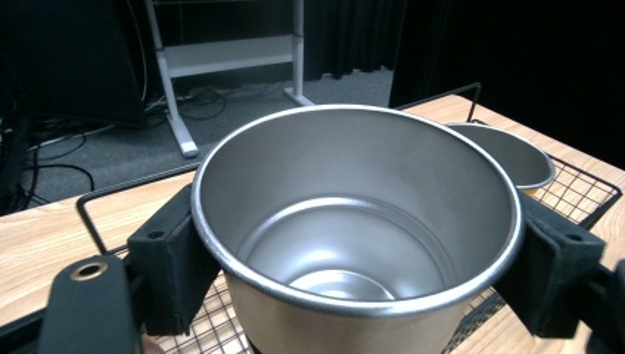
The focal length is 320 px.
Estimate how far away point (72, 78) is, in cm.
133.8
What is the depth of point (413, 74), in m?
1.450
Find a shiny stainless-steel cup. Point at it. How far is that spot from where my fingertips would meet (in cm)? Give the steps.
Where the fingertips would meet: at (339, 198), depth: about 11.4 cm
Shiny stainless-steel cup: at (357, 208), depth: about 12.4 cm
Forward = object depth - fingertip depth = 12.4 - 11.4 = 1.0 cm
Right of the fingertips: about 0.8 cm
Down from the fingertips: about 0.5 cm
Straight-line distance = sqrt(forward^2 + right^2 + down^2) = sqrt(1.0^2 + 0.8^2 + 0.5^2) = 1.4 cm
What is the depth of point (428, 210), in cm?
10.2
